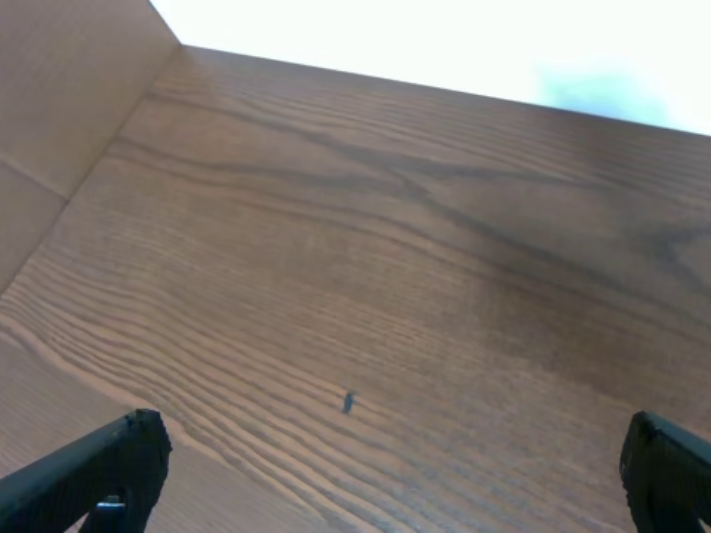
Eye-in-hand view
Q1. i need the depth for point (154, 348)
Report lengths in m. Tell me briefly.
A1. I'd estimate 0.400 meters.

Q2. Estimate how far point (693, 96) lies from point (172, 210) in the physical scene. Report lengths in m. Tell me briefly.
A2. About 0.434 meters apart.

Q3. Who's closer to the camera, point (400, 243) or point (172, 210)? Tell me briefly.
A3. Point (400, 243) sits closer.

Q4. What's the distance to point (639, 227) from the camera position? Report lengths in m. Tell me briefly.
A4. I'd estimate 0.327 meters.

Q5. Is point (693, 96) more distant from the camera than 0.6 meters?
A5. nope

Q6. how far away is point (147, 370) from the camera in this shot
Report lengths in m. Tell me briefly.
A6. It's roughly 0.393 meters from the lens.

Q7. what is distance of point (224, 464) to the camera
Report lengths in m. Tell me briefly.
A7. It's roughly 0.343 meters from the lens.

